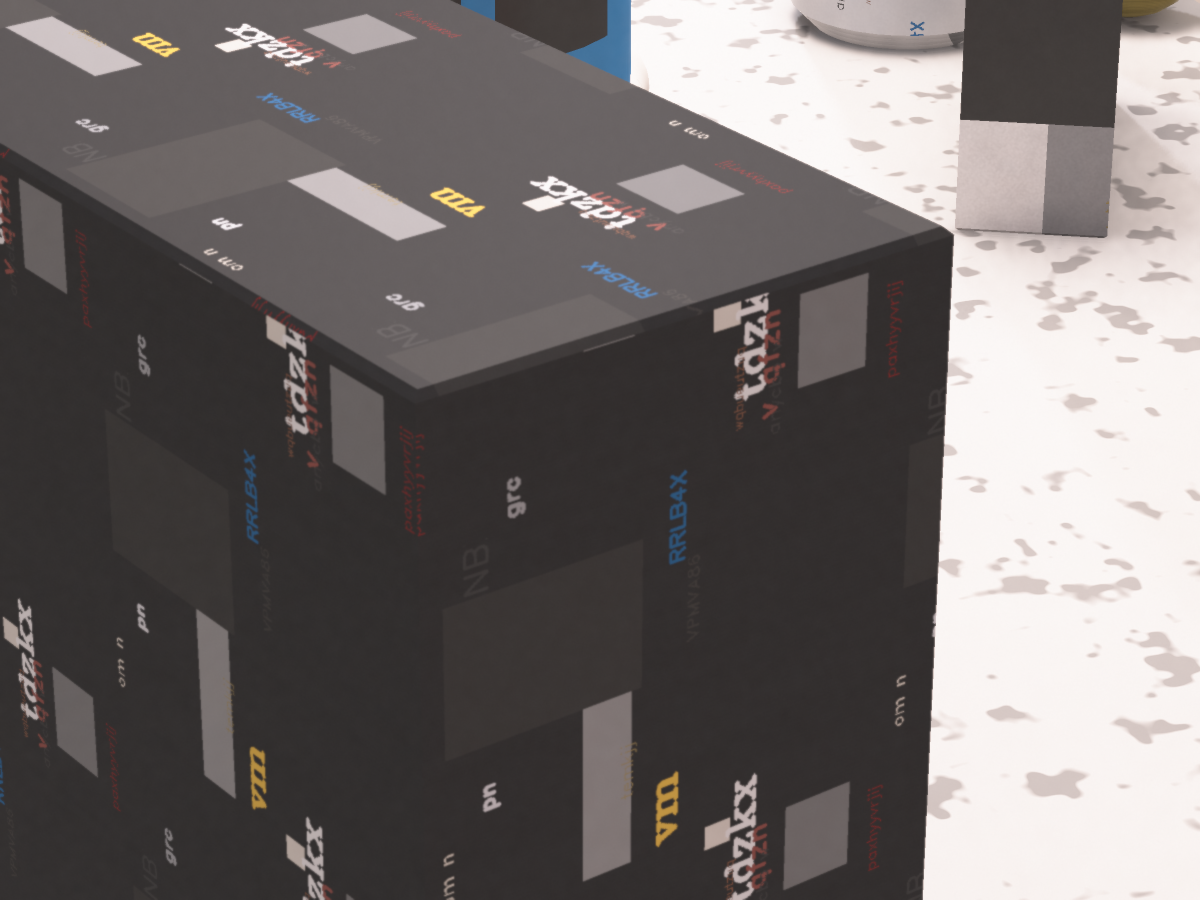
point <113, 368> camera range	355 mm
camera range to point <133, 891>	382 mm
distance camera to point <610, 16>	827 mm
